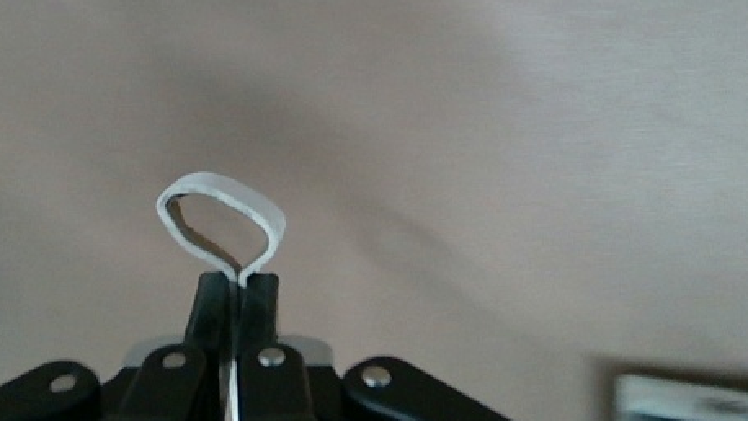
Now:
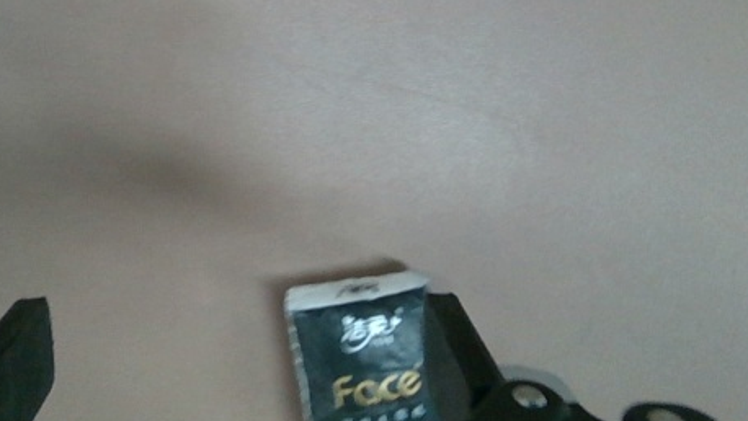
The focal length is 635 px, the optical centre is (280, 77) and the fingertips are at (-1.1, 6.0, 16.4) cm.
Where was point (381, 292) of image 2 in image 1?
out of view
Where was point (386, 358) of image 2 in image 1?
out of view
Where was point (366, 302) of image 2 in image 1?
out of view
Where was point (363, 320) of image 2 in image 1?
out of view
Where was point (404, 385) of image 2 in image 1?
out of view
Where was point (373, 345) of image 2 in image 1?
out of view
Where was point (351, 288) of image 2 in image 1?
[715, 403]
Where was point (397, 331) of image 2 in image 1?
out of view
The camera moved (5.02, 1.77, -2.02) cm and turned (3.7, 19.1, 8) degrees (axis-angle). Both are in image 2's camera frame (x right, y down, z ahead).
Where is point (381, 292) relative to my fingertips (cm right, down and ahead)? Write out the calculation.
In image 1: out of view, so can't triangulate
Depth by eye ≈ 23.6 cm
Right of the camera = (x - centre x) * depth / focal length = (381 - 280) * 23.6 / 635 = 3.8 cm
Down from the camera = (y - centre y) * depth / focal length = (292 - 77) * 23.6 / 635 = 8.0 cm
Offset = (right, down, depth) - fingertips = (3.8, 8.0, 23.6) - (-1.1, 6.0, 16.4) = (4.9, 2.0, 7.2) cm
Would the fingertips close on that exact spot? no
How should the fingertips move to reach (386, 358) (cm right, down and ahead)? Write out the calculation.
In image 1: out of view, so can't triangulate
Depth by eye ≈ 23.0 cm
Right of the camera = (x - centre x) * depth / focal length = (386 - 280) * 23.0 / 635 = 3.8 cm
Down from the camera = (y - centre y) * depth / focal length = (358 - 77) * 23.0 / 635 = 10.2 cm
Offset = (right, down, depth) - fingertips = (3.8, 10.2, 23.0) - (-1.1, 6.0, 16.4) = (4.9, 4.2, 6.6) cm
Would the fingertips close on that exact spot? no
